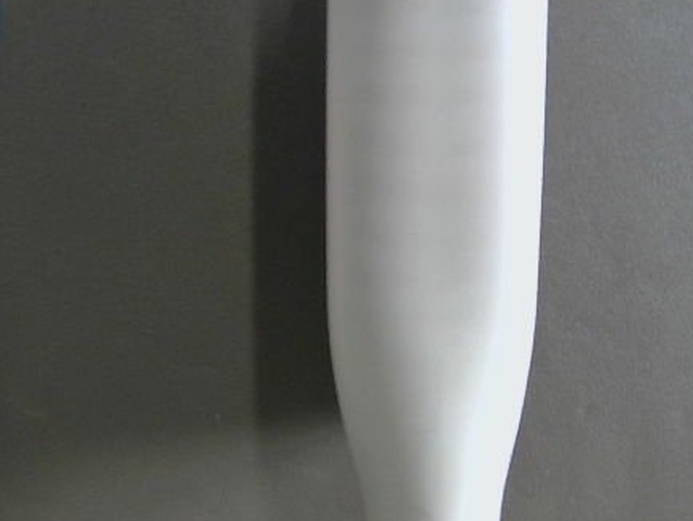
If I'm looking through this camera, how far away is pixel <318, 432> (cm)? 19.3
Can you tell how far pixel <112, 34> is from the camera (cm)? 19.1
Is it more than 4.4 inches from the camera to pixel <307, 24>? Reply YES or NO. YES.
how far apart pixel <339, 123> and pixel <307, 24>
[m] 0.071
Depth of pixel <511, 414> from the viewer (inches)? 4.9
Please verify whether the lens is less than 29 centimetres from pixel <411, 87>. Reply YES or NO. YES.
